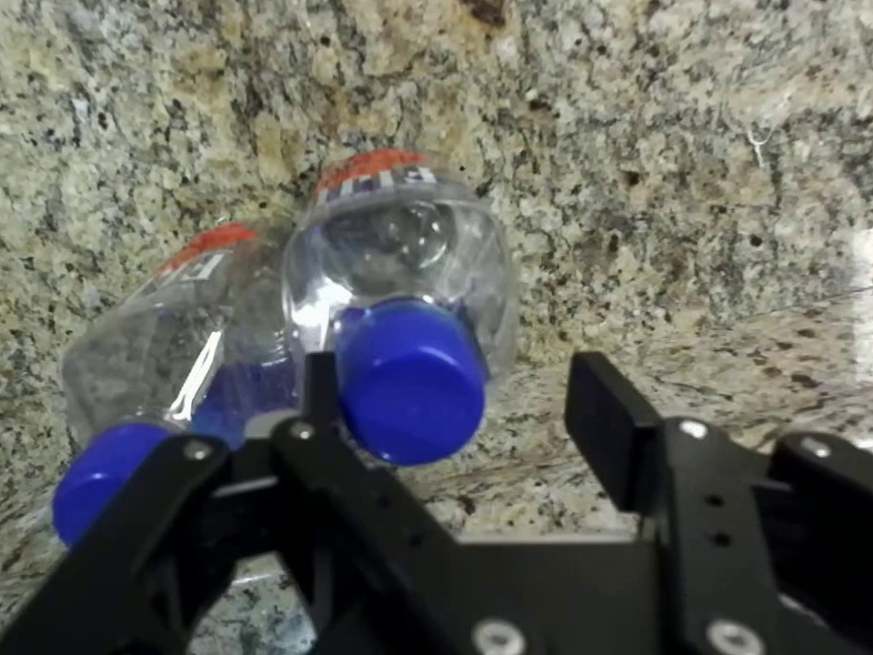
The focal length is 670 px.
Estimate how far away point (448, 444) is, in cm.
14.1
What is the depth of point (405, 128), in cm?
28.8
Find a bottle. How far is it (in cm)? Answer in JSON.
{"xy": [396, 269], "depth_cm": 17.1}
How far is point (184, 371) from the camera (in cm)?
18.3
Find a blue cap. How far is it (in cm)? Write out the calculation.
Position in the image: (412, 371)
Opposite edges: (340, 388), (485, 374)
Span in the image = √((485 - 340)² + (388 - 374)²) = 146 px
Physical span ≈ 3.0 cm
Distance from the camera = focal length · physical span / span in the image = 670 · 3.0 / 146 = 13.8 cm
